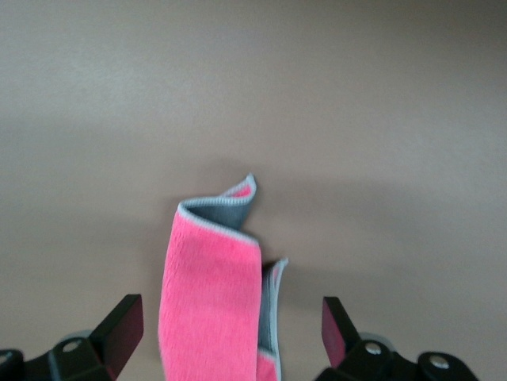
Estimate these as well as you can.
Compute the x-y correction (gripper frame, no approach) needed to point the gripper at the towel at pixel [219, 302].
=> Move 0.7 inches to the left and 1.6 inches down.
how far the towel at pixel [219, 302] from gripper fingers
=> 3.7 inches, roughly.
